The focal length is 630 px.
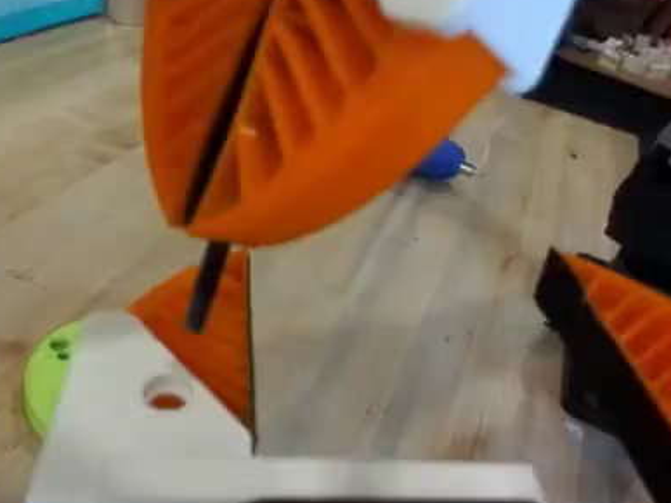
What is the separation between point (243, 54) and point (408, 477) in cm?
7.6

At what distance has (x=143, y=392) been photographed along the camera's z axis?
109 millimetres

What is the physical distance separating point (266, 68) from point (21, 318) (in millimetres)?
308

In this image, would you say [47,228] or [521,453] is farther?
[47,228]

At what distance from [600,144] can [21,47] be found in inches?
26.82

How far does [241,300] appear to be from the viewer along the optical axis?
0.149 metres

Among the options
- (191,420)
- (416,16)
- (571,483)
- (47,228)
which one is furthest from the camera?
(47,228)

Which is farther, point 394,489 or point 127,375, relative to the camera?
point 127,375

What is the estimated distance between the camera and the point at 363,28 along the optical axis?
9.2 cm

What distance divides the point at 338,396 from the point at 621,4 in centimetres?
194.3

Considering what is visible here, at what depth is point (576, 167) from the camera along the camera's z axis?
2.404ft

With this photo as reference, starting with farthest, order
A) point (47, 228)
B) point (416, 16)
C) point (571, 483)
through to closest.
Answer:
point (47, 228) → point (571, 483) → point (416, 16)

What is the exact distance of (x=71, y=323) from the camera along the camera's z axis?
33.2 centimetres

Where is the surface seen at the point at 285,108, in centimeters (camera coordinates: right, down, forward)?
(-0.8, -2.3, 10.0)

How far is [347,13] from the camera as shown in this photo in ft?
0.326

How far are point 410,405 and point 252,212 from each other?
0.993 feet

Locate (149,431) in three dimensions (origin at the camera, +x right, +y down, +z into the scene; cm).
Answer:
(-3.0, 2.9, 10.0)

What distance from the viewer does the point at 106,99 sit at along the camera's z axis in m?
0.591

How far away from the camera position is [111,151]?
0.518m

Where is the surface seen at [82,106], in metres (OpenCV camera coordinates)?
(-0.239, -0.137, 0.570)

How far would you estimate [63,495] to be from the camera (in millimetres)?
88

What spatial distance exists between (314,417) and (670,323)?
237 mm

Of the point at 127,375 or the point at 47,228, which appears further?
the point at 47,228
